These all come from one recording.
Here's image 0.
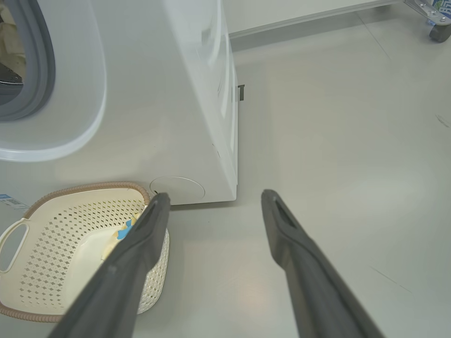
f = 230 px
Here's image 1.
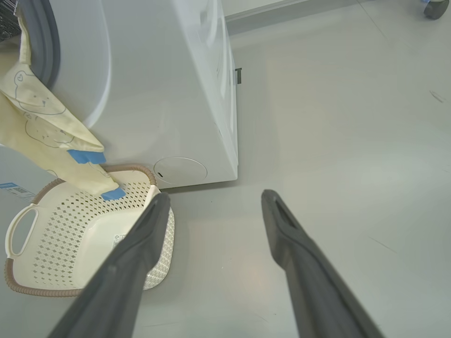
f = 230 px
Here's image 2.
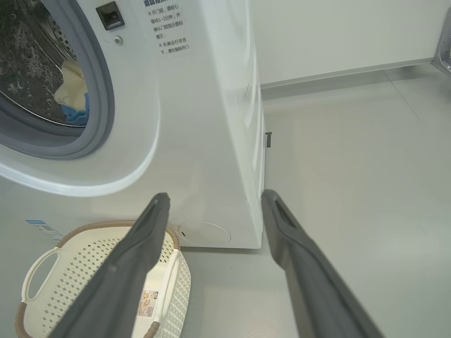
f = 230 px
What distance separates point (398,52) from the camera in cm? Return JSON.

{"value_cm": 75.1}

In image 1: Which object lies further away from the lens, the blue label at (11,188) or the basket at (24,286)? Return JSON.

{"value": "blue label"}

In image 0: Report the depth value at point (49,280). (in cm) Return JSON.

{"value_cm": 47.3}

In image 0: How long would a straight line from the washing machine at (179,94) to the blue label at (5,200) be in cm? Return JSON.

{"value_cm": 56.3}

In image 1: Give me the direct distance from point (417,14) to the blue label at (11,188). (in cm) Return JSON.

{"value_cm": 125.7}

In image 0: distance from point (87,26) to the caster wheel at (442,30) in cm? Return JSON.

{"value_cm": 90.3}

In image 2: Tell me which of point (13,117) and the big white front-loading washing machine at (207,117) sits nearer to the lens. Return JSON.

{"value": "big white front-loading washing machine at (207,117)"}

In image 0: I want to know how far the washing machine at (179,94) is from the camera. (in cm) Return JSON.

{"value_cm": 27.2}

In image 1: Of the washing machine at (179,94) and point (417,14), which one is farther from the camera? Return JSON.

{"value": "point (417,14)"}

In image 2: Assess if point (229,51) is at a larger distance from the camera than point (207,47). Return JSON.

{"value": true}

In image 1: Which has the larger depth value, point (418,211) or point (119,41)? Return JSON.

{"value": "point (418,211)"}

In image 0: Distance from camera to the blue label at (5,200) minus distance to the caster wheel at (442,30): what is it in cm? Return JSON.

{"value_cm": -11.9}

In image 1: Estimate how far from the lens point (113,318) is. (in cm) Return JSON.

{"value_cm": 5.6}

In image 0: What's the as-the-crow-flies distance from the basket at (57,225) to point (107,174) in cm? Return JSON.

{"value_cm": 21.5}

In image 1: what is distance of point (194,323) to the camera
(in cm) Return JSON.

{"value_cm": 39.5}

